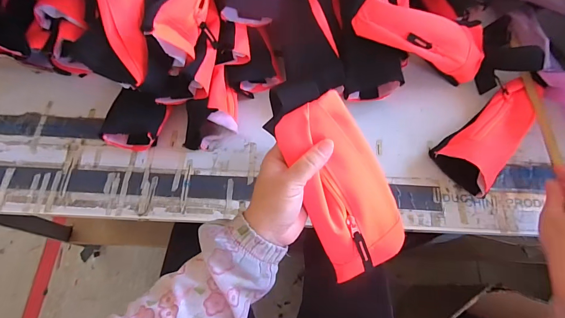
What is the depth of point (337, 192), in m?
0.338
